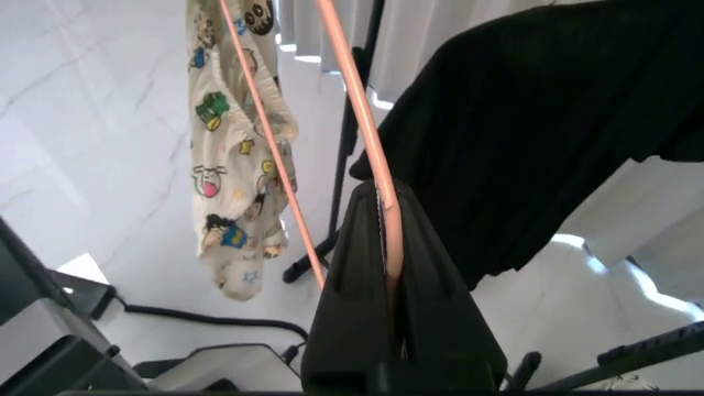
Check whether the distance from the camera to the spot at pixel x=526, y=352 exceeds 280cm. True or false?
False.
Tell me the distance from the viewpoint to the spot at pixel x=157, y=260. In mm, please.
Approximately 1106mm.
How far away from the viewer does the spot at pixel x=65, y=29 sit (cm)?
Approximately 167.7cm.
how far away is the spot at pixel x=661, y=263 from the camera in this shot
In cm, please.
Approximately 114.4cm.
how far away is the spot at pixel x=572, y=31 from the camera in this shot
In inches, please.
Approximately 16.8in.
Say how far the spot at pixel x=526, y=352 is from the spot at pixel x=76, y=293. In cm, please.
Approximately 135.1cm.
